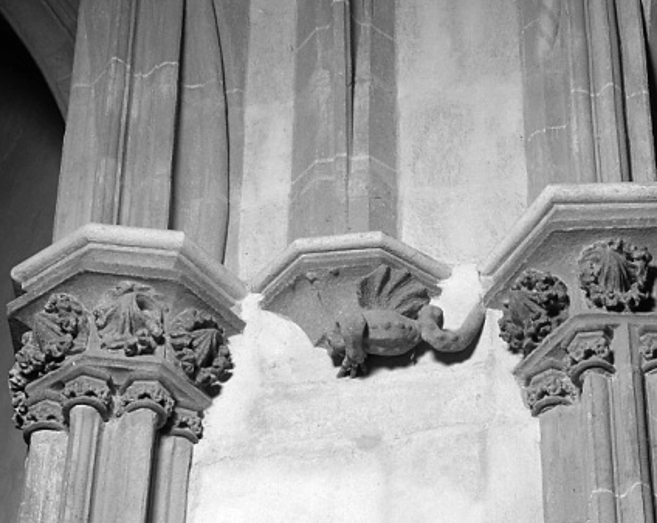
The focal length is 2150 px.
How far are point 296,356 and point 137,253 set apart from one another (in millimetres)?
564

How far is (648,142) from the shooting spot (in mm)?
6477

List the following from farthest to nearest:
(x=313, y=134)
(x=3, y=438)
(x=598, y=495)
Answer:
(x=3, y=438) → (x=313, y=134) → (x=598, y=495)

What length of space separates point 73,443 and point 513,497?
125 cm

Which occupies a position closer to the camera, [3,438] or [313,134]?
[313,134]

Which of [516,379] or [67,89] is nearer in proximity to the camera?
[516,379]

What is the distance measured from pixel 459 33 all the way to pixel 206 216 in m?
1.07

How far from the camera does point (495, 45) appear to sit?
7.00 meters

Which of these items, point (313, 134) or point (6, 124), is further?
point (6, 124)

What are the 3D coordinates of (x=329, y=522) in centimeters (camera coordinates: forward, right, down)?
(610, 0, 74)

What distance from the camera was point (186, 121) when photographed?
689cm

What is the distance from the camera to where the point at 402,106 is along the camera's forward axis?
271 inches

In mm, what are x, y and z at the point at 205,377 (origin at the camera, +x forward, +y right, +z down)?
(6342, -362, 342)

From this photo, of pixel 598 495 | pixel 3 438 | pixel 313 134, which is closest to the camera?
pixel 598 495

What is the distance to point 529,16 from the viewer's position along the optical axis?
6.99 metres

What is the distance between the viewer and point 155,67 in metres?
6.93

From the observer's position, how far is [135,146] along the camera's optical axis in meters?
6.78

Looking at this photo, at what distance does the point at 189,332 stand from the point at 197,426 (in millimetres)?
277

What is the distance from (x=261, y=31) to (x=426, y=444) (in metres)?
1.71

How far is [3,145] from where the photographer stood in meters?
10.1

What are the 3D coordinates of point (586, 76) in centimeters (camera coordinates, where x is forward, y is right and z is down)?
(664, 80, -57)

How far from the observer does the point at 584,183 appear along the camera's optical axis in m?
6.33

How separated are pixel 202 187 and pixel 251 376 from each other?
0.69 m
